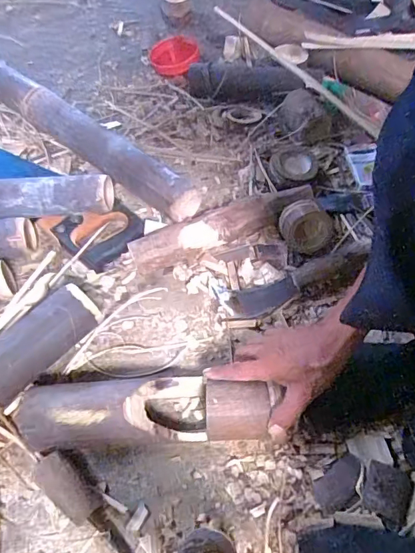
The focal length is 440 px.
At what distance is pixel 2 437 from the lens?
21.90 inches

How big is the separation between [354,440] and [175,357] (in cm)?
25.3

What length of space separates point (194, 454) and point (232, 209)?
346 millimetres

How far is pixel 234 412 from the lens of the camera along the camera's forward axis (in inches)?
20.47

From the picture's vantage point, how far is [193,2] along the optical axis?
92.5 centimetres

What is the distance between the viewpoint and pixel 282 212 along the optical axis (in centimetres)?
66.6

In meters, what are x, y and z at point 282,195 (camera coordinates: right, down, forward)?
(0.114, -0.122, 0.666)

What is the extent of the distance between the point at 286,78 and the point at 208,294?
0.431 meters

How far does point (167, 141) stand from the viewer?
30.51 inches

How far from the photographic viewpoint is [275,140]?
2.495 ft

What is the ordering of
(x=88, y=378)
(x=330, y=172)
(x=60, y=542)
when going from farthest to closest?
(x=330, y=172) > (x=88, y=378) > (x=60, y=542)

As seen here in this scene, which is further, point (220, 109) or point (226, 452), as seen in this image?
point (220, 109)

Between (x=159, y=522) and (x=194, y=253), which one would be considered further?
(x=194, y=253)

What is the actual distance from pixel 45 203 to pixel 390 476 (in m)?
0.582

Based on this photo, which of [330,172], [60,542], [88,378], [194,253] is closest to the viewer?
[60,542]

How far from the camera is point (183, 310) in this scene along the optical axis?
647 mm

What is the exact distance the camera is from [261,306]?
631mm

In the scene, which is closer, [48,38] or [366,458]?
[366,458]

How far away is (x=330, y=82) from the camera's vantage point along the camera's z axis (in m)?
0.797

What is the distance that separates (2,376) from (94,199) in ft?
0.887

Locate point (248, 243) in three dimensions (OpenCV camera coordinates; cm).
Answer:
(6.4, -5.2, 69.0)

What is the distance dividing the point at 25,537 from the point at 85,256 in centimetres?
36.2

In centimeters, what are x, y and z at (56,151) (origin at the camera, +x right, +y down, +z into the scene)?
(-25.5, -21.2, 75.8)
